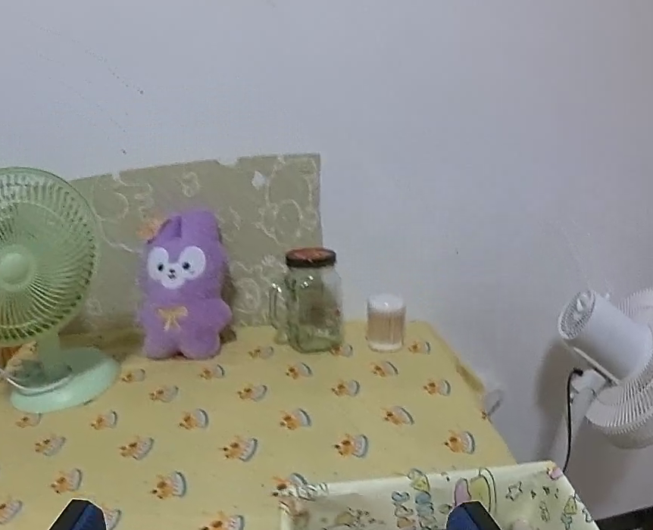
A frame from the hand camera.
What's the distance to pixel x=620, y=101 from the camera position? Its depth is about 72.1 cm.
Find the depth of pixel x=375, y=23. Roughly 66.5 cm.
Along the viewing direction, how far away is pixel x=513, y=416? It's roughly 86.9 cm from the lens.
Depth of pixel x=89, y=279 minus depth of pixel x=407, y=450? The gap is 7.1 cm.
Pixel x=234, y=328 is how far from the camera? 75.8 cm from the camera.
Roughly how far is pixel x=620, y=101 from pixel x=234, y=328 in the actual scene? I'd say 83.5 cm.
How far back from the lens is pixel x=488, y=363? It's about 83.2 cm away.
